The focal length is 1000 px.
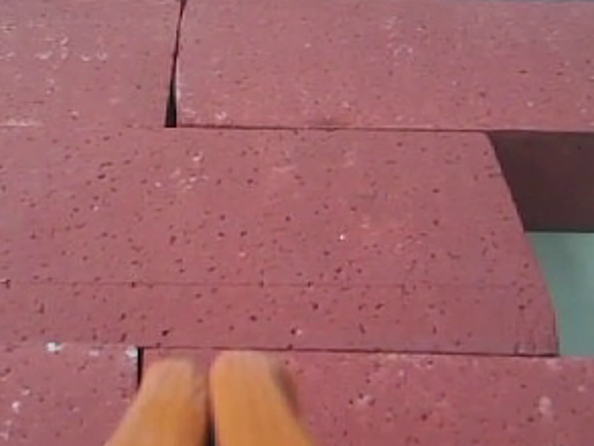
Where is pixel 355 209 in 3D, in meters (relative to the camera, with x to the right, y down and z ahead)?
(0.020, -0.005, 0.353)

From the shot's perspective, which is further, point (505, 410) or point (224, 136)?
point (224, 136)

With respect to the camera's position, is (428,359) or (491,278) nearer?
(428,359)

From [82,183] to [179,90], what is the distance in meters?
0.07

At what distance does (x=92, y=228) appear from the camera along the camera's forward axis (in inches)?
13.22

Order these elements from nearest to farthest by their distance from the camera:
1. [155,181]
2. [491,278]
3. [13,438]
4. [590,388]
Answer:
[13,438]
[590,388]
[491,278]
[155,181]

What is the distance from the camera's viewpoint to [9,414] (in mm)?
271

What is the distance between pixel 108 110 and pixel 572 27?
0.720ft

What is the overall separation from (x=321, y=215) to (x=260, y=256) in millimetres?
31

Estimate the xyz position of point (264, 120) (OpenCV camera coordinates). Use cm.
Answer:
(-1.3, -4.1, 39.6)

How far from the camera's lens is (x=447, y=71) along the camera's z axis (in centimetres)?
43.2

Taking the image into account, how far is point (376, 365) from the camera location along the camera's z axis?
11.52 inches

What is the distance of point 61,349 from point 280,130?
0.14 meters

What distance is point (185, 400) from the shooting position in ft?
0.34

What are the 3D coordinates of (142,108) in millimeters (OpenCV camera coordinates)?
(-62, -46, 399)

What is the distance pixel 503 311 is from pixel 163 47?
204mm

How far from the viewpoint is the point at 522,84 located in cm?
42.7

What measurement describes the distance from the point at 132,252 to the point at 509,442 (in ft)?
0.43

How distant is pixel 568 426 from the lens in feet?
0.92

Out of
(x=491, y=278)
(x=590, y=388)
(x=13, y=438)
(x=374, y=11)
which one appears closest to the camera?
(x=13, y=438)

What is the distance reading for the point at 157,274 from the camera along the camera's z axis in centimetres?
32.0

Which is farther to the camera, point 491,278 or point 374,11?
point 374,11

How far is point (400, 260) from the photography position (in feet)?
1.09
